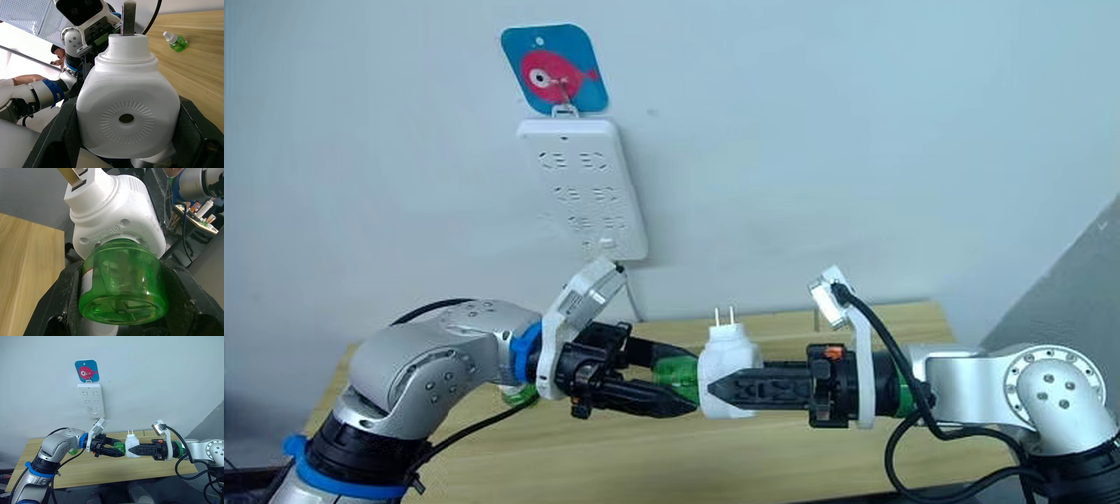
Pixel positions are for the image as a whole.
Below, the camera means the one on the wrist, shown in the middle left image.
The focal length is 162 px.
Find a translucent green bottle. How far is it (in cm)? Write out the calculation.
Position in the image: (120, 284)
Endpoints: (81, 282), (162, 281)
Size in the image = √((162 − 81)² + (282 − 281)²) = 81 px
Actual size ≈ 3.7 cm
Depth = focal length × actual size ÷ size in the image = 162 × 3.7 ÷ 81 = 7.4 cm
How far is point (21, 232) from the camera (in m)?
0.460
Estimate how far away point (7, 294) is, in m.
0.309
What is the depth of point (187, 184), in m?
0.288
